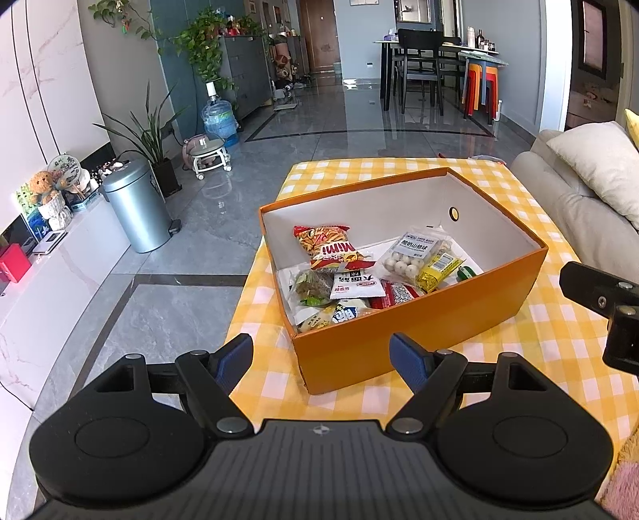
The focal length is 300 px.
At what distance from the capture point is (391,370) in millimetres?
300

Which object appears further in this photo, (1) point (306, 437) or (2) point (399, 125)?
(2) point (399, 125)

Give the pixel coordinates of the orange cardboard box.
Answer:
(419,336)

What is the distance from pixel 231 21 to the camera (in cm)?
220.5

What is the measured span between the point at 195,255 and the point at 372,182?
97.7 cm

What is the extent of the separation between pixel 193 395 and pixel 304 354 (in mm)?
170

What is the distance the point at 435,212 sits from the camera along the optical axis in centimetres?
45.1

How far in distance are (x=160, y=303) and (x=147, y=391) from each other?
1.066 meters

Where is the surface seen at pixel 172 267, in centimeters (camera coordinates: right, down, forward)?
(-61.6, 0.1, 112.3)

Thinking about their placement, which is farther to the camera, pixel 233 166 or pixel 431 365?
pixel 233 166

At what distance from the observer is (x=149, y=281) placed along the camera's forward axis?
42.42 inches

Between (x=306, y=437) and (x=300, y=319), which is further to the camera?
(x=300, y=319)

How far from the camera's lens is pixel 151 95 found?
1581 mm

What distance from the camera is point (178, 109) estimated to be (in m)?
1.933

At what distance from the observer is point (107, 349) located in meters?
0.830

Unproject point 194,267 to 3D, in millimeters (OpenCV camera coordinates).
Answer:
(-504, 2, 1105)

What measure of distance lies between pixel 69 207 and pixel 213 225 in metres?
0.780

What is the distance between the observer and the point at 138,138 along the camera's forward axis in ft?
4.791
